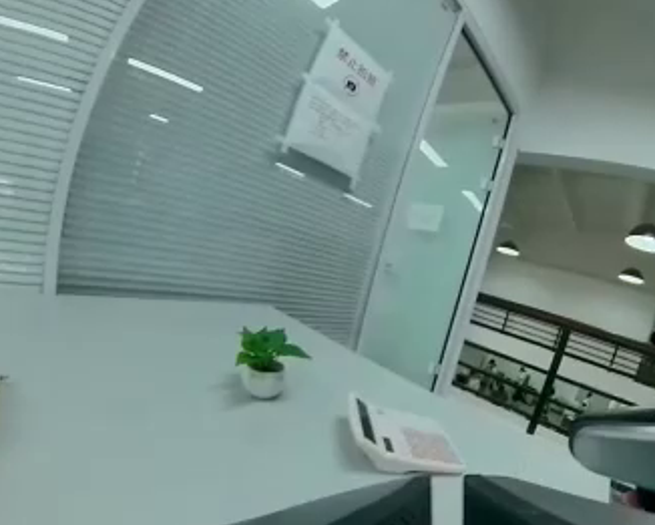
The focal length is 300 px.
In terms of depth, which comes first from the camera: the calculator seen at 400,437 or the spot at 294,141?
the calculator seen at 400,437
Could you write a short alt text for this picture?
A small potted plant and a calculator sit on a white table beside a glass wall with blinds.
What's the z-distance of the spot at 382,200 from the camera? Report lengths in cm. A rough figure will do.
135 cm
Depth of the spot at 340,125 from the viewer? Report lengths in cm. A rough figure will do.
112 cm
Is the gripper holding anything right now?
No, nothing that I can see
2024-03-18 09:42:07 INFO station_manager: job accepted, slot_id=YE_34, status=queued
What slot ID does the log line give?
The slot ID in the log line is YE_34.
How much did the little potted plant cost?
Can't tell from the photo
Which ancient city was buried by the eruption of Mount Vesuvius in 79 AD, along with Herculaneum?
Pompeii
